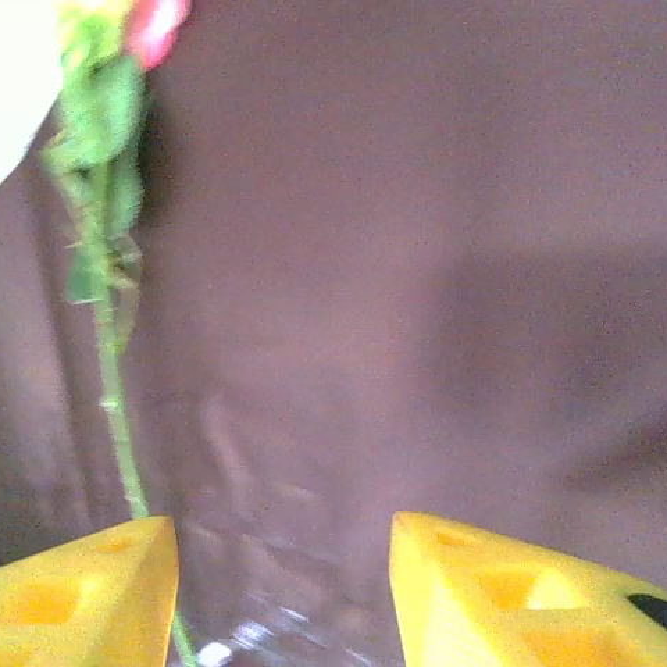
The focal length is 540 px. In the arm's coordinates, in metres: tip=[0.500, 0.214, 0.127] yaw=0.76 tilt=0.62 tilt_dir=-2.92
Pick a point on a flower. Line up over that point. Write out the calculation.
Flower: at (103, 125)
Going straight down, the gripper lands at: (447, 397)
Error right in the image ≈ -0.138 m
Error up in the image ≈ 0.104 m
Image right, in the arm's axes = (cos(yaw), sin(yaw)) = (cos(0.76), sin(0.76)) = (0.725, 0.689)
Image up, in the arm's axes = (-sin(yaw), cos(yaw)) = (-0.689, 0.725)
Move = error right × image right + error up × image up = -0.138 × (0.725, 0.689) + 0.104 × (-0.689, 0.725) = (-0.172, -0.020) m
Target = tip + move = (0.500, 0.214) + (-0.172, -0.020) = (0.328, 0.194) m
Length of the move = √((-0.172)² + (-0.020)²) = 0.173 m
Lined up before moving (within 0.02 m)? 0.173 ≥ 0.02, so no
